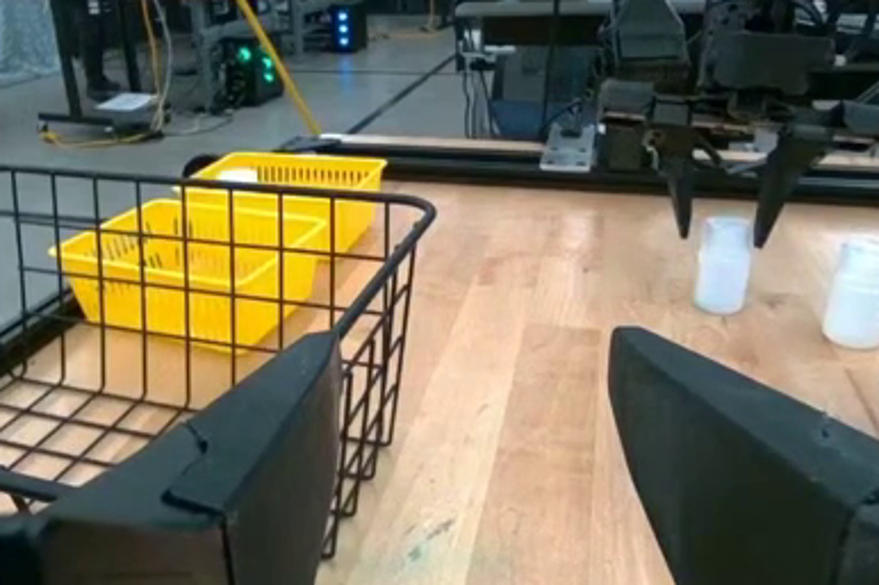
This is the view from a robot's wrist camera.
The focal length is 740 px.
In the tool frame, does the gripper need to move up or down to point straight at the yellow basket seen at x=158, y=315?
To aim directly at the yellow basket seen at x=158, y=315, the end effector must shift, in its own frame, down.

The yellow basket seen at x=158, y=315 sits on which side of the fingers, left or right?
That's left.

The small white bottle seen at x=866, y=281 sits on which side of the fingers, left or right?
That's right.

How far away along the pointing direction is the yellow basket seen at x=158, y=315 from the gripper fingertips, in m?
0.33 m more.

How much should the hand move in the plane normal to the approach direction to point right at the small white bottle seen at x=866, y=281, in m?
The gripper should go 0.27 m right and 0.13 m down.

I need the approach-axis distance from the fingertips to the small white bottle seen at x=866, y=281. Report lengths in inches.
Looks like 12 in.

